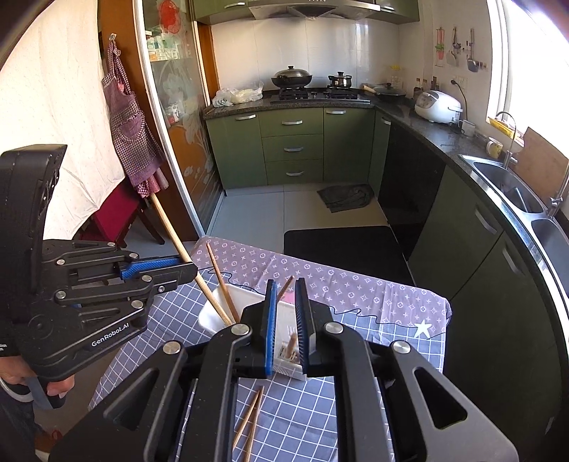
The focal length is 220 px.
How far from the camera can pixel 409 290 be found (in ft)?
1.266

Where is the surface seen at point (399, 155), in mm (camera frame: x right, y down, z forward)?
(705, -480, 1128)

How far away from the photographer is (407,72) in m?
1.265

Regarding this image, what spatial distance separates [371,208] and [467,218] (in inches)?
42.74

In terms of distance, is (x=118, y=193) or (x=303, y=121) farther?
(x=303, y=121)

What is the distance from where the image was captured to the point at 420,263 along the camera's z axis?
0.999 m

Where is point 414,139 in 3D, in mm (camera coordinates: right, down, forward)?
(683, -489, 904)

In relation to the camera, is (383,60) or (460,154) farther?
(383,60)

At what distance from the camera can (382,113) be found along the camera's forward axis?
3.992 ft

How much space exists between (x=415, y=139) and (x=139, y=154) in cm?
146.5

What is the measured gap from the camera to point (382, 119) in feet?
4.070

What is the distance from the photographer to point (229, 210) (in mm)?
1802

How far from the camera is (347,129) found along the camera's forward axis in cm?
146.3

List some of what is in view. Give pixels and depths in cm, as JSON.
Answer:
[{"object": "red chair", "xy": [113, 213], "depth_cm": 102.2}, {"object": "black floor mat", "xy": [345, 248], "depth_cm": 138.9}, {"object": "white tray", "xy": [209, 318], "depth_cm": 22.9}]

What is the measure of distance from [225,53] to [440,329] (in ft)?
7.420

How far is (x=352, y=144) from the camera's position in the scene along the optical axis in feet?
5.098

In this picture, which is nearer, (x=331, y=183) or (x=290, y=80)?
(x=290, y=80)

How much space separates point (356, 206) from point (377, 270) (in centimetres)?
64.6
